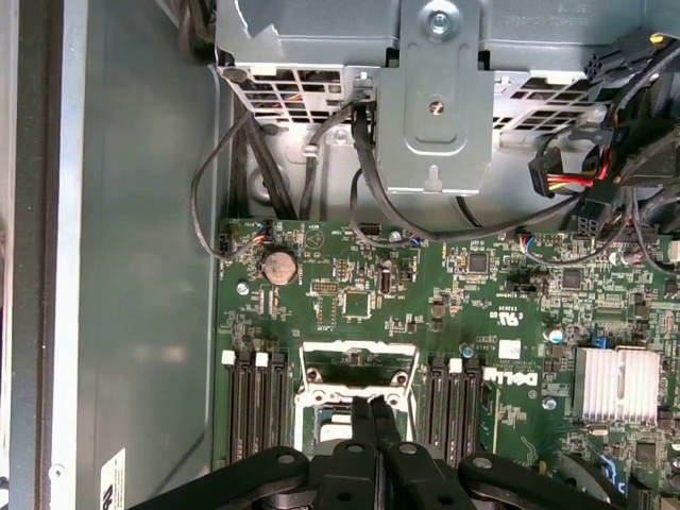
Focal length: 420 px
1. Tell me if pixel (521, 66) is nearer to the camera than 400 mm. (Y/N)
Y
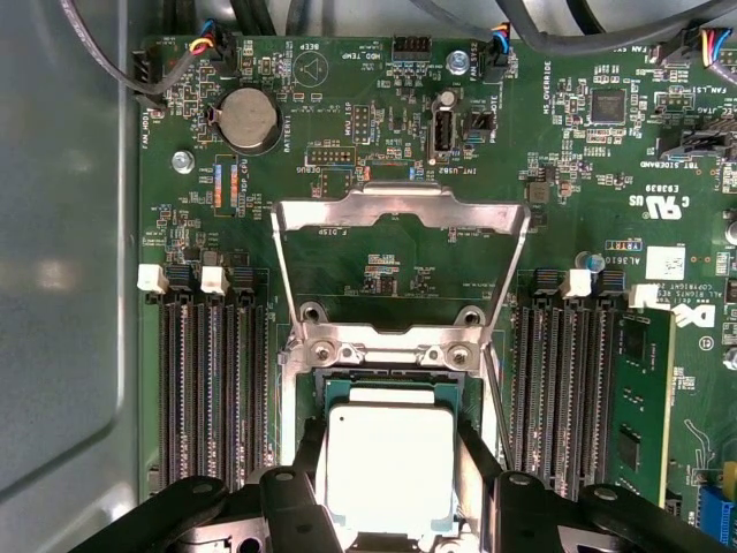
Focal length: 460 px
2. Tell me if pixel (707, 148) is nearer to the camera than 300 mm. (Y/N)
Y
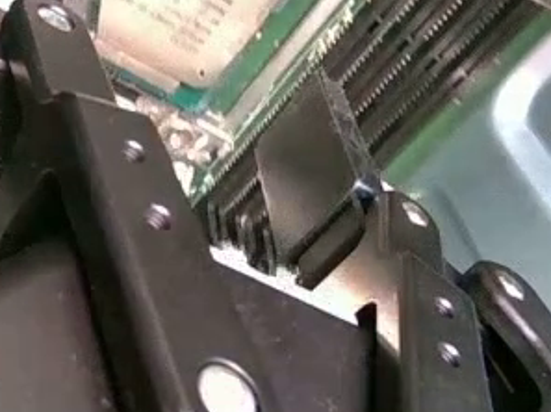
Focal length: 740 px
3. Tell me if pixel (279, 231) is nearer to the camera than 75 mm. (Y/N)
N
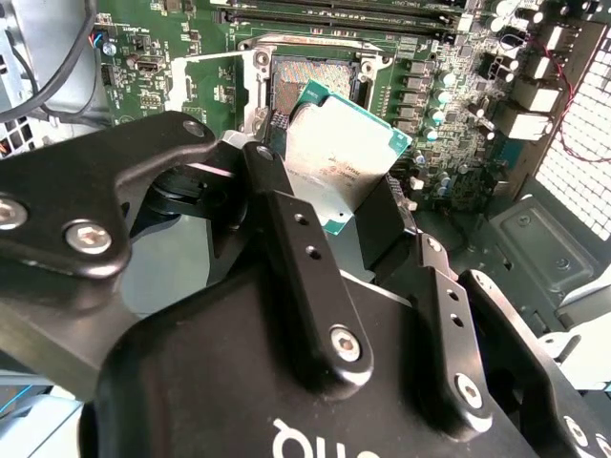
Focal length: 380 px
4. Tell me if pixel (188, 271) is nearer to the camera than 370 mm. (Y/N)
Y
